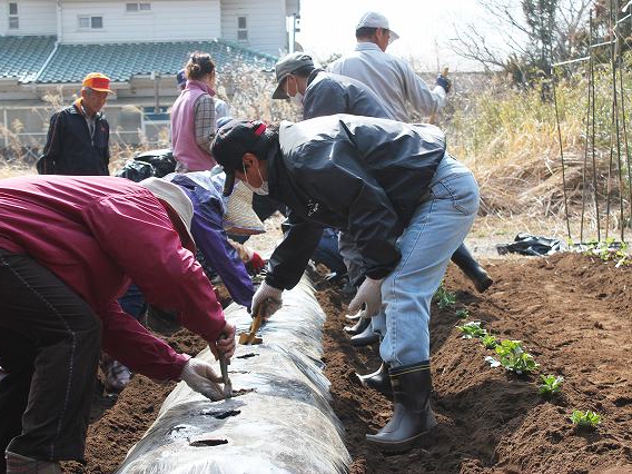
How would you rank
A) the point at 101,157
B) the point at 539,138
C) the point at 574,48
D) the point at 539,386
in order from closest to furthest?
the point at 539,386, the point at 101,157, the point at 539,138, the point at 574,48

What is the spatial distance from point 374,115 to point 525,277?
296 centimetres

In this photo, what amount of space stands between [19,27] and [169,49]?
5.29 metres

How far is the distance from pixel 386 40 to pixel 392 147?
9.26ft

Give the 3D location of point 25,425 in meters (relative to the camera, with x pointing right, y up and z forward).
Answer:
(-0.93, -0.60, 3.00)

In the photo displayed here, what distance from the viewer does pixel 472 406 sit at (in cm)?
417

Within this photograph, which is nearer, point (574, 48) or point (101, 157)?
point (101, 157)

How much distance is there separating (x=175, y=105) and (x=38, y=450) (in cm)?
432

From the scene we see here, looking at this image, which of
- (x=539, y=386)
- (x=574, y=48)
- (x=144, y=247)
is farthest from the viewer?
(x=574, y=48)

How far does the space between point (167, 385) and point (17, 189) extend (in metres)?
2.06

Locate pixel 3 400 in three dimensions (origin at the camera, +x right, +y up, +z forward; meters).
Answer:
(-1.14, -0.60, 3.44)

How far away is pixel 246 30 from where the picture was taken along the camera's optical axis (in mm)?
28164

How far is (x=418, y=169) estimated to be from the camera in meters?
3.85

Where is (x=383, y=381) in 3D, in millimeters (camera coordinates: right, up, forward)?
(332, -710, 4597)

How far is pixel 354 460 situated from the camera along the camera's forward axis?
354 centimetres

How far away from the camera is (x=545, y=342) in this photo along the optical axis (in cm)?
553

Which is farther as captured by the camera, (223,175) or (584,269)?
(584,269)

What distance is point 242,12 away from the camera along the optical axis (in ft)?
92.2

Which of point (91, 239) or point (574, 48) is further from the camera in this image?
point (574, 48)

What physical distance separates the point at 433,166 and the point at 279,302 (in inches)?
41.8

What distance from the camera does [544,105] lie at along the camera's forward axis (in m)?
14.5

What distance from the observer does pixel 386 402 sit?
15.3 ft

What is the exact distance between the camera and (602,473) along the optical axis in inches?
116
